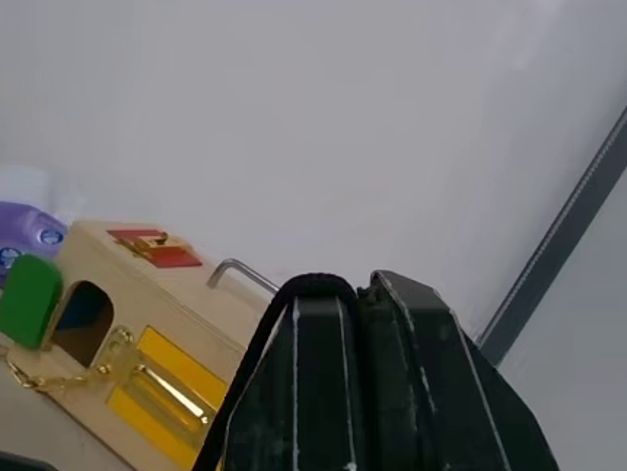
1. How far away from the viewer does the point at x=165, y=283 sit (centimeters)? Round it. Digits only.
40
2. How far away from the viewer does the point at x=620, y=83 sit (centimeters)? Round it. Digits only.
60
3. How far away from the viewer does the point at x=395, y=372 sit (centimeters)? Round it. Digits only.
7
4. How far away from the viewer does the point at x=530, y=419 sit (centimeters)? Round it. Digits only.
7
5. How far away from the viewer does the point at x=143, y=357 sit (centimeters)? Round it. Digits only.
38
6. How far away from the viewer does the point at x=318, y=414 sit (centimeters)? Round it. Digits only.
6
